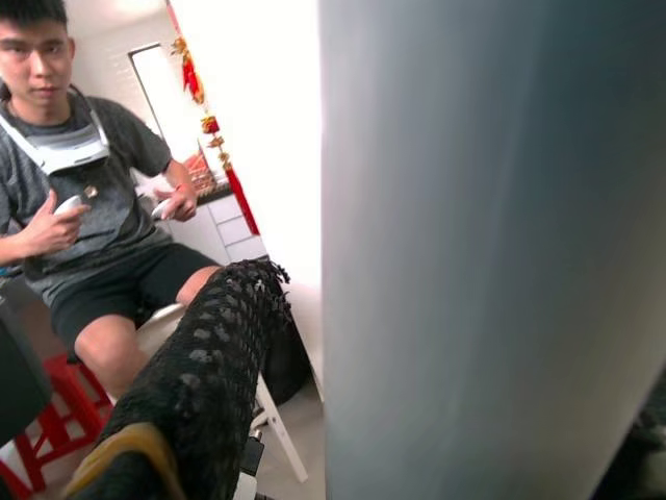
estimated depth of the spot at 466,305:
38 millimeters
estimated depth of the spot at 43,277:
1026 millimeters
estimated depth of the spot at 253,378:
72 millimeters
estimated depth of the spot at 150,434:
63 millimeters
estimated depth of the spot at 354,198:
40 millimeters
